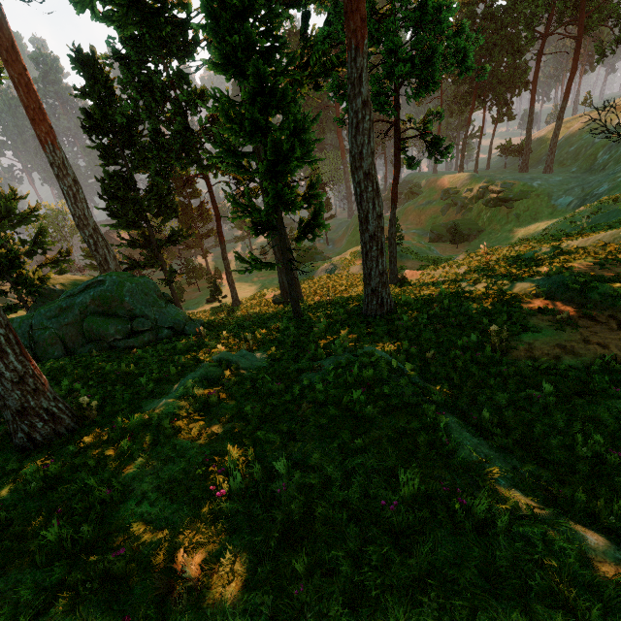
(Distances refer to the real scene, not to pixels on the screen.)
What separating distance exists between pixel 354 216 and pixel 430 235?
64.3ft

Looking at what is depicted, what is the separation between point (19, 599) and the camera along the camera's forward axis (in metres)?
3.29

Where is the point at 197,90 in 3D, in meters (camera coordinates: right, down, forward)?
(-9.28, -18.05, 25.50)

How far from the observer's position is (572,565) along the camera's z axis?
2756 millimetres

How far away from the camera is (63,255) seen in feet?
106

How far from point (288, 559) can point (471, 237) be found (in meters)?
49.0

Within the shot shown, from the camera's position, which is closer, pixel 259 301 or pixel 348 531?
pixel 348 531

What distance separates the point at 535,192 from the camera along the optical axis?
39.9 m

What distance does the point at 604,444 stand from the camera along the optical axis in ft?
15.7

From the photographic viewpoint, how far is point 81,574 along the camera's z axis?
3.23m

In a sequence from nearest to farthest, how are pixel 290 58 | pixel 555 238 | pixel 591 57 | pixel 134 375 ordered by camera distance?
pixel 134 375 → pixel 290 58 → pixel 555 238 → pixel 591 57

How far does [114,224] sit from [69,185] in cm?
643

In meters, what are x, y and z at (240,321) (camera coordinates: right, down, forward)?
(-4.08, 0.65, 18.00)

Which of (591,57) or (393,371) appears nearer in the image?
(393,371)

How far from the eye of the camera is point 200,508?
4047 mm

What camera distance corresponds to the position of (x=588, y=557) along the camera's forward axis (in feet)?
9.74

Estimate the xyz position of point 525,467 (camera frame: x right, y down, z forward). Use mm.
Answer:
(3063, 2234, 4426)

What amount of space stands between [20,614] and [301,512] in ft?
9.71

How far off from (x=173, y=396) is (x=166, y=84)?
27.8m

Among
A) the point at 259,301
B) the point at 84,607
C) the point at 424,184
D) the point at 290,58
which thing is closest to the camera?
the point at 84,607

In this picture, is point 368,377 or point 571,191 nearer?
point 368,377

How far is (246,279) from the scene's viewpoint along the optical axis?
55.6 m

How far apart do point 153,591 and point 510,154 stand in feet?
244
